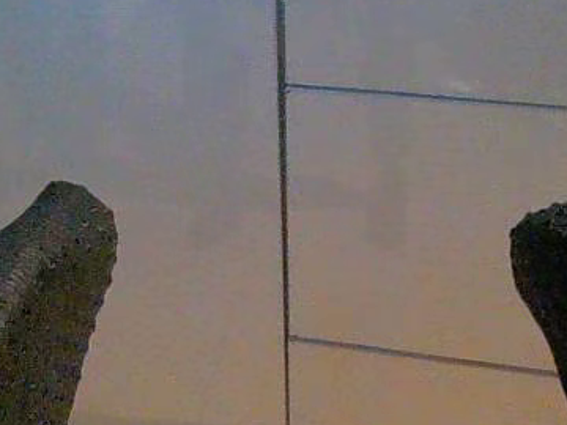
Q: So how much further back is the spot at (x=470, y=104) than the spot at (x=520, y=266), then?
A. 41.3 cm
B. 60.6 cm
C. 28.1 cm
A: C.
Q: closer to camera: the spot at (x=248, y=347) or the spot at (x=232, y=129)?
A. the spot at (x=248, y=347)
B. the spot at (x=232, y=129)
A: B.
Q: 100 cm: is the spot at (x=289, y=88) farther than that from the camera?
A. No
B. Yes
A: A.
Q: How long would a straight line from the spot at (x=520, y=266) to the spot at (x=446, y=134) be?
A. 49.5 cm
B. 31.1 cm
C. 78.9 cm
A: B.
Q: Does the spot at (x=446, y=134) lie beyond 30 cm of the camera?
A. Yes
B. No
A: A.
